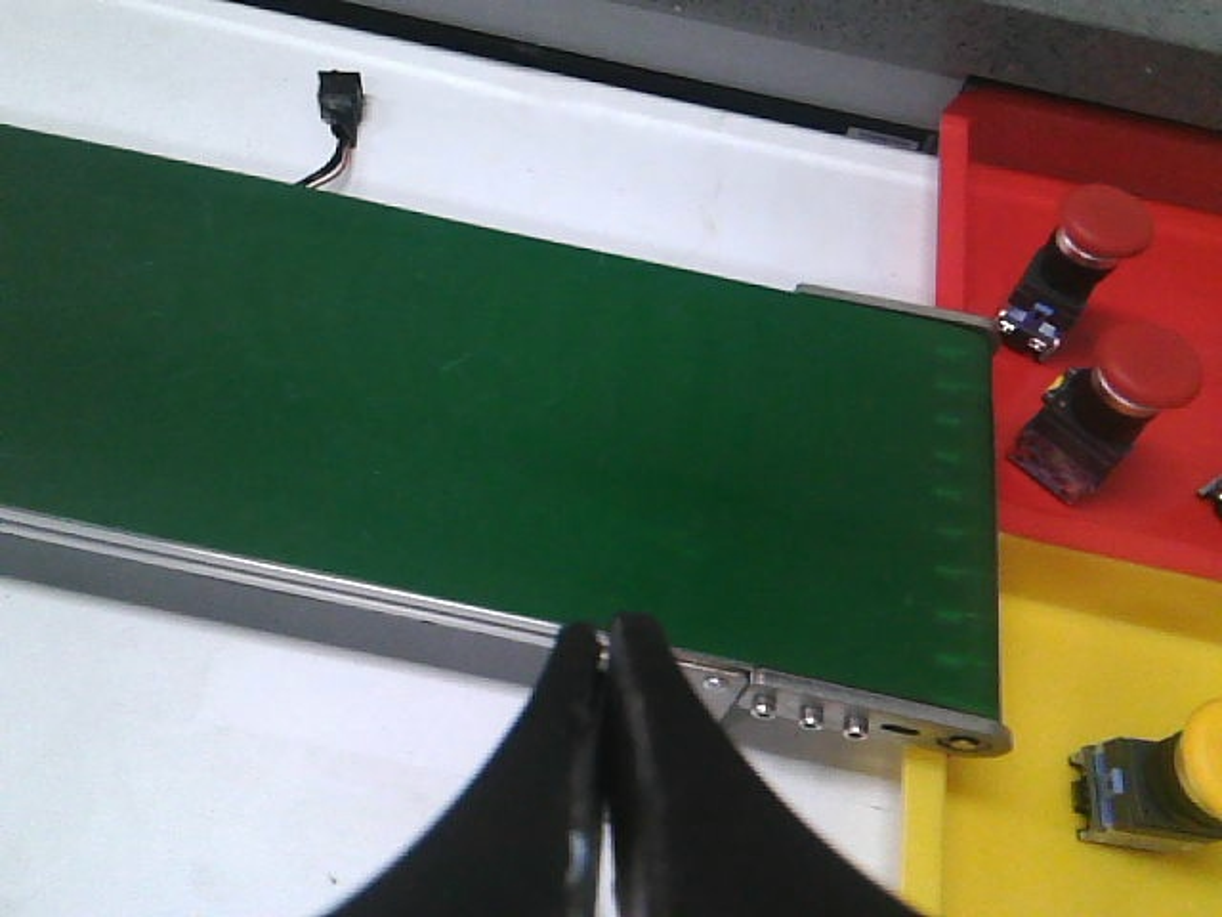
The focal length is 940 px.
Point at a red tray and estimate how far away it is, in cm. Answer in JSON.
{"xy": [1016, 148], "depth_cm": 48.5}
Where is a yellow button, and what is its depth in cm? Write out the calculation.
Location: (1198, 753)
Edge pixels: (1199, 707), (1199, 807)
Span in pixels = 807 - 707 = 100 px
Real span: about 2.8 cm
Distance = focal length * real span / span in pixels = 940 * 2.8 / 100 = 26.3 cm
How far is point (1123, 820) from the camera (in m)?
0.308
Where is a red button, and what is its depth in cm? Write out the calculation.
Location: (1104, 220)
Edge pixels: (1062, 221), (1152, 221)
Span in pixels = 1152 - 1062 = 90 px
Real span: about 3.6 cm
Distance = focal length * real span / span in pixels = 940 * 3.6 / 90 = 37.6 cm
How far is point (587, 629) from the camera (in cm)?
11.0
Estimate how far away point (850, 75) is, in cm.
48.0
